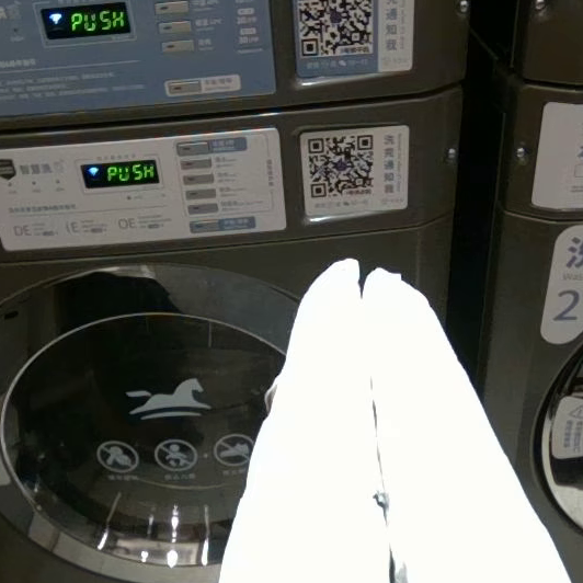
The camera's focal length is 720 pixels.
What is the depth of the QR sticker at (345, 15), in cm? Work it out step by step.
True size ≈ 6.4 cm
Edges: (298, 18), (374, 14)
Size in the image = sqrt((374 - 298)^2 + (18 - 14)^2) = 76 px
Distance from the camera = focal length * true size / size in the image = 720 * 6.4 / 76 = 60.6 cm
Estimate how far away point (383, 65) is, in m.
0.629
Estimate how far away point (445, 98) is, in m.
0.661
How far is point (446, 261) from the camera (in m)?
0.781
